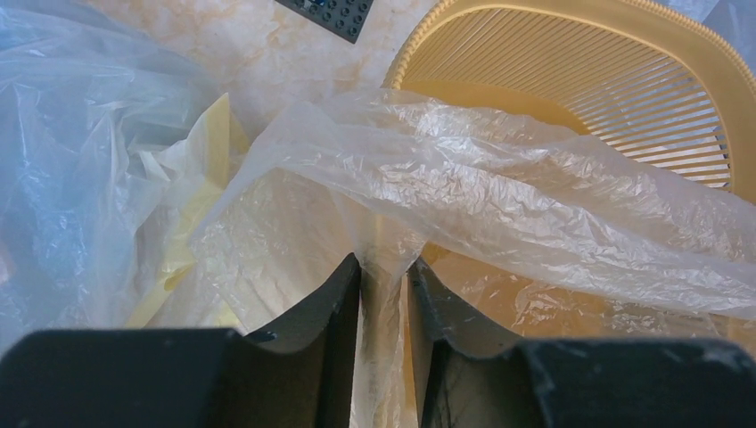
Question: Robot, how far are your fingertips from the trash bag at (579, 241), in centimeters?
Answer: The trash bag at (579, 241) is 7.6 centimeters away.

